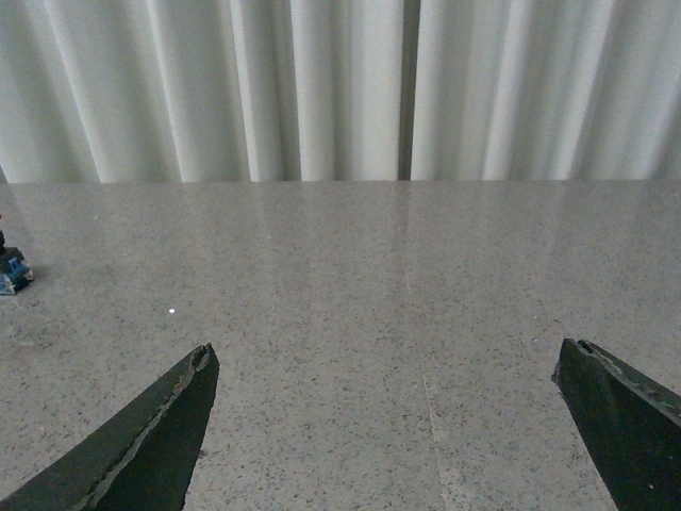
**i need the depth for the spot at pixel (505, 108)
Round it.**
63 centimetres.

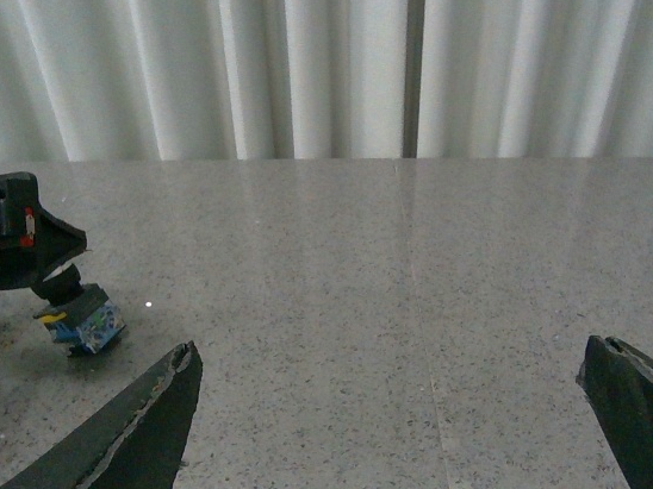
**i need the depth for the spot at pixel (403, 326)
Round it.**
35 centimetres.

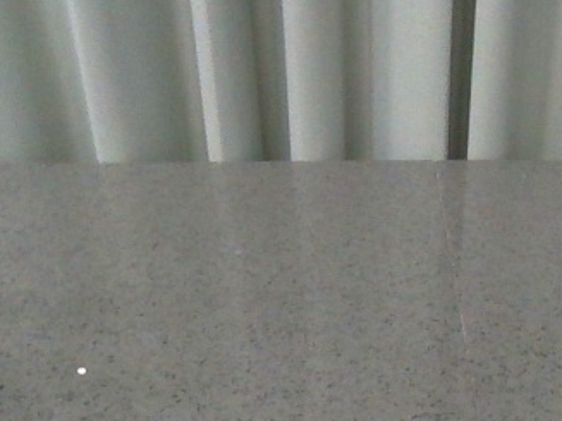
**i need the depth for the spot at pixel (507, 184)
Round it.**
61 centimetres.

